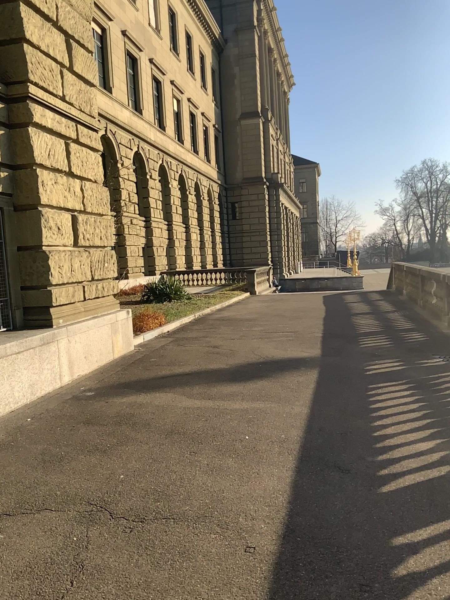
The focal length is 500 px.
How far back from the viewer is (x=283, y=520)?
3008 millimetres

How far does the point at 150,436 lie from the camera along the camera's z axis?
14.2 ft

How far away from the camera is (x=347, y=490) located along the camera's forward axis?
3387 mm

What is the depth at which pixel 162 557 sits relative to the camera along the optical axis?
2625 mm

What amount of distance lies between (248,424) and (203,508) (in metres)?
1.55

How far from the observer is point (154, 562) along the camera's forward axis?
2.58m

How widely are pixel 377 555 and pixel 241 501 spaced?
3.03 ft

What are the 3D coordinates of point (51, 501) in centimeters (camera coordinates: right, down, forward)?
(-114, 137, 328)

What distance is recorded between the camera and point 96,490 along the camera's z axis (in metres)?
3.40

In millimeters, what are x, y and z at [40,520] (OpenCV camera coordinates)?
(-1117, 1377, 3018)

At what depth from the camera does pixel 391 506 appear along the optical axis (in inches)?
125

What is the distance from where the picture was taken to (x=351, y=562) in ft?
8.45

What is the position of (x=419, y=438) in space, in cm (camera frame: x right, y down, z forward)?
(167, 124, 425)

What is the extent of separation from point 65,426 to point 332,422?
8.37 ft

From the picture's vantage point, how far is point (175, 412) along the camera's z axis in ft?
16.3
